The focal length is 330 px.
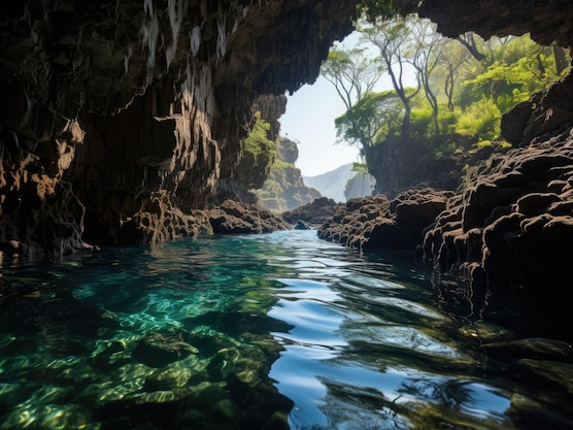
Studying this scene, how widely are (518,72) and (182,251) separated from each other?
74.2 ft

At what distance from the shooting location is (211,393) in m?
2.10

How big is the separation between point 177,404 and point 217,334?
117 cm

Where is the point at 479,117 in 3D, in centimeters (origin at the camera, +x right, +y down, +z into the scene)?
(1849, -936, 3135)

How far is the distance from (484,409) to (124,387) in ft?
7.34

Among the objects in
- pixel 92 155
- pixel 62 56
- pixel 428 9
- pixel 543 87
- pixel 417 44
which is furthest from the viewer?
pixel 417 44

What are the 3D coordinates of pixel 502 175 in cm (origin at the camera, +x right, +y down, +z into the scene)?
(455, -82, 691)

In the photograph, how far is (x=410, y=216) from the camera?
38.0 ft

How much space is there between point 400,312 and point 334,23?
22453mm

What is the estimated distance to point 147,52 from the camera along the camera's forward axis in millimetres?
7907

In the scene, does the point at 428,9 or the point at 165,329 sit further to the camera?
the point at 428,9

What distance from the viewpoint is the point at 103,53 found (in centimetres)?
700

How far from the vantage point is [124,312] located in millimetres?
3722

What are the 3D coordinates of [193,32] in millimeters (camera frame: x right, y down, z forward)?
(-2999, -5862, 10533)

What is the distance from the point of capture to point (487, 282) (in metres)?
5.49

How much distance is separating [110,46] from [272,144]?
96.3ft

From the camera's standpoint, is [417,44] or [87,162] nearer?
[87,162]

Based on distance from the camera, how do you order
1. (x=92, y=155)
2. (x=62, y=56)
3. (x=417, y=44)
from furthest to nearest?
1. (x=417, y=44)
2. (x=92, y=155)
3. (x=62, y=56)

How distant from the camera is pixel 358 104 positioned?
42.8m

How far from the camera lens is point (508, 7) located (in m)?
14.8

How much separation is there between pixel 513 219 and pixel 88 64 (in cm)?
876

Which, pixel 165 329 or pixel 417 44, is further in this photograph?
pixel 417 44

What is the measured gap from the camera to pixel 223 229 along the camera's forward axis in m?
21.3
